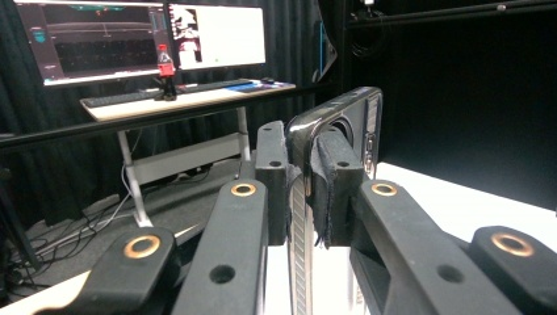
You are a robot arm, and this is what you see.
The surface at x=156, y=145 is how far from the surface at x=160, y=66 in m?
0.83
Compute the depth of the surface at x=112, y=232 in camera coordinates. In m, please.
1.66
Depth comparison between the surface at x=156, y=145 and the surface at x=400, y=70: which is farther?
surface at x=156, y=145
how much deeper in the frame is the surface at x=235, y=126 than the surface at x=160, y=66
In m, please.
1.11
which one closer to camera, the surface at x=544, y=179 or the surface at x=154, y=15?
surface at x=544, y=179
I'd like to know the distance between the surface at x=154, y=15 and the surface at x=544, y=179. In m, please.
1.83
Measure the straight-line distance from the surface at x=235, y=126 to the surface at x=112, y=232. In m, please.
1.17
